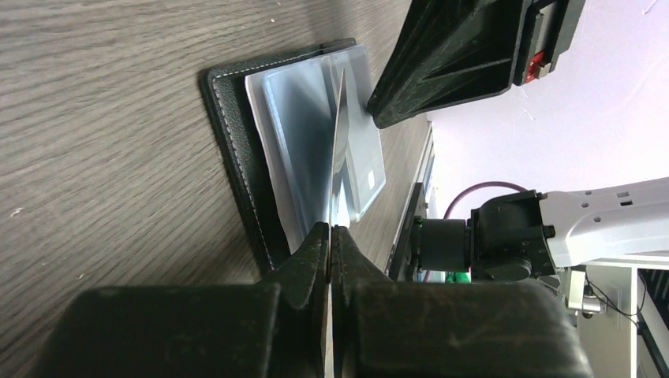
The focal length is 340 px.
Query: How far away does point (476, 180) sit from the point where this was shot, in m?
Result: 0.681 m
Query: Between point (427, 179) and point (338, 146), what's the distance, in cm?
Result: 43.4 cm
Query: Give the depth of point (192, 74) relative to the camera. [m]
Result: 0.108 m
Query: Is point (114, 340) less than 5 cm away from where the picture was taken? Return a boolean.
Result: true
